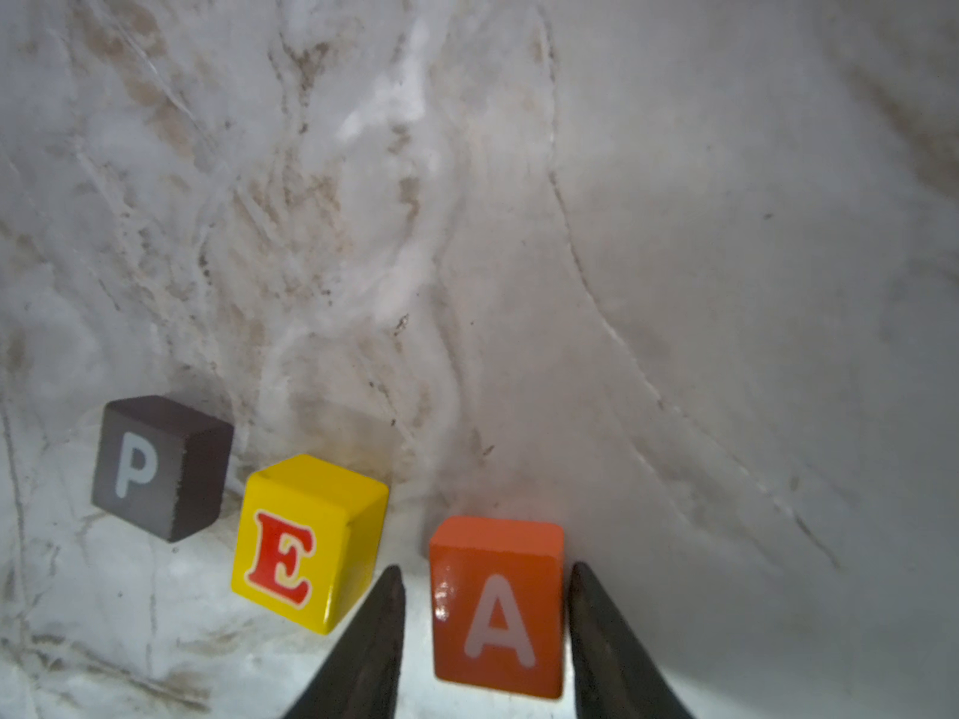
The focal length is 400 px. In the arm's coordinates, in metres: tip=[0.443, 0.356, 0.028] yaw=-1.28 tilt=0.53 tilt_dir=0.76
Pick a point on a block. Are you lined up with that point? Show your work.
Block: at (497, 606)
Where the gripper would land: (489, 586)
Error right in the image ≈ 0.005 m
Error up in the image ≈ 0.002 m
Image right, in the arm's axes = (cos(yaw), sin(yaw)) = (cos(-1.28), sin(-1.28)) = (0.287, -0.958)
Image up, in the arm's axes = (-sin(yaw), cos(yaw)) = (0.958, 0.287)
Move = error right * image right + error up * image up = 0.005 * (0.287, -0.958) + 0.002 * (0.958, 0.287) = (0.003, -0.004) m
Goal = tip + move = (0.443, 0.356) + (0.003, -0.004) = (0.446, 0.352) m
Distance to move = sqrt(0.003^2 + (-0.004)^2) = 0.005 m
Lined up (within 0.02 m)? 0.005 < 0.02, so yes
